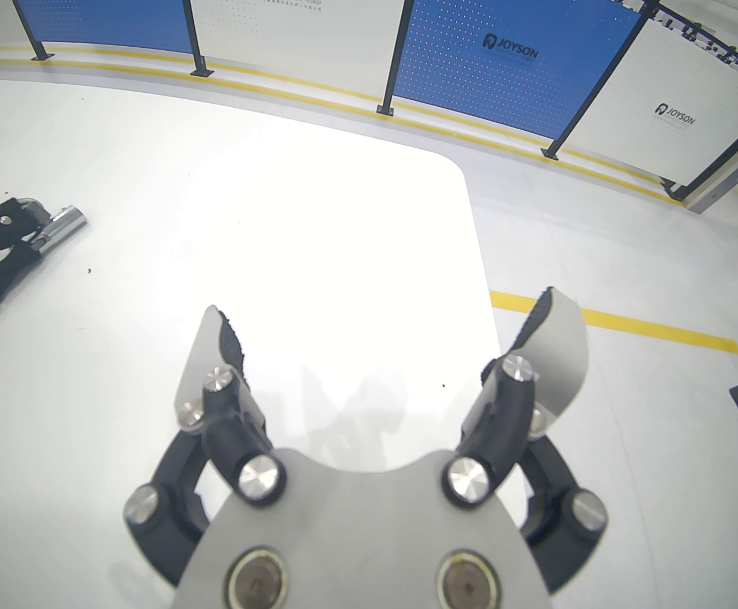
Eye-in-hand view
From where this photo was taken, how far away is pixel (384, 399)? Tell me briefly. The z-distance from the camera to pixel (384, 399) is 20.8 cm.
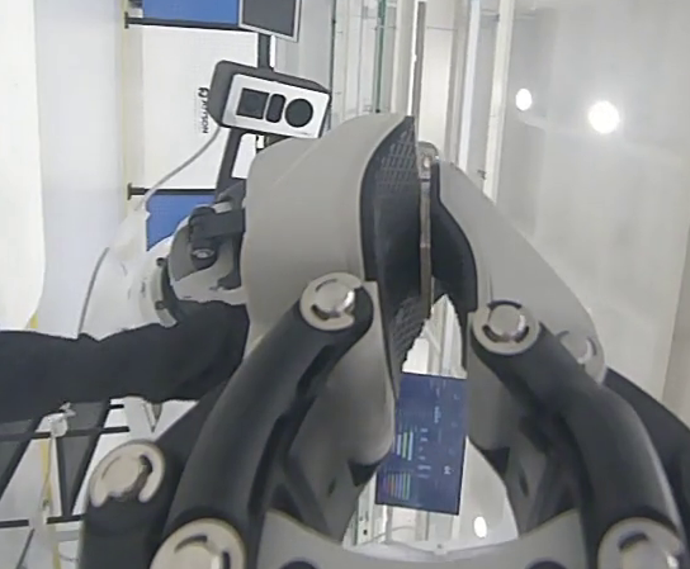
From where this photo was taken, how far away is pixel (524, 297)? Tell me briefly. The z-distance from the camera to pixel (524, 297) is 9.7 cm.
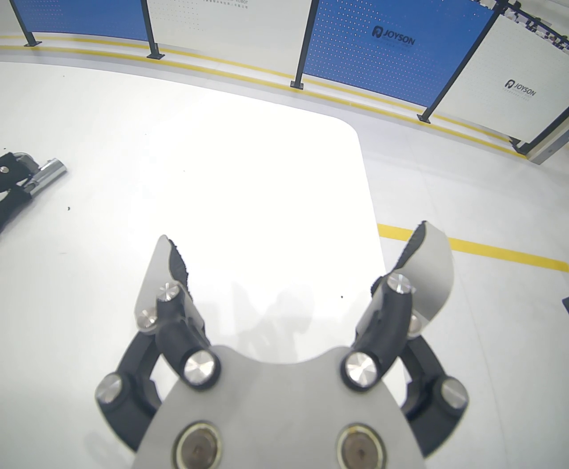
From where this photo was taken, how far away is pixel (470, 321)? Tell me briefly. The z-distance from the camera to pixel (470, 321) is 105.6 cm.
